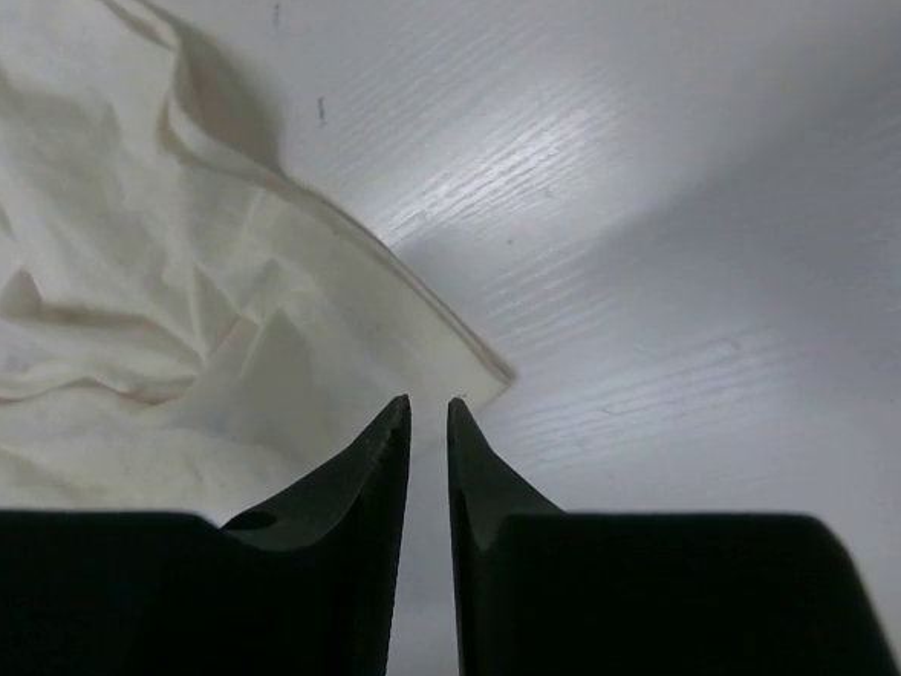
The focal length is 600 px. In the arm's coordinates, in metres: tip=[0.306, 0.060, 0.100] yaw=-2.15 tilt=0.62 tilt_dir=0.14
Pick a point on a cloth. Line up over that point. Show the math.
Cloth: at (178, 331)
Spot straight below the gripper: (536, 299)
Gap right in the picture ≈ -0.181 m
Gap up in the picture ≈ -0.043 m
Picture right, in the arm's axes = (cos(yaw), sin(yaw)) = (cos(-2.15), sin(-2.15)) = (-0.547, -0.837)
Picture up, in the arm's axes = (-sin(yaw), cos(yaw)) = (0.837, -0.547)
Move = gap right × picture right + gap up × picture up = -0.181 × (-0.547, -0.837) + (-0.043) × (0.837, -0.547) = (0.063, 0.175) m
Target = tip + move = (0.306, 0.060) + (0.063, 0.175) = (0.369, 0.235) m
Distance to move = √(0.063² + 0.175²) = 0.186 m
Lined up before the move (within 0.02 m)? 0.186 ≥ 0.02, so no
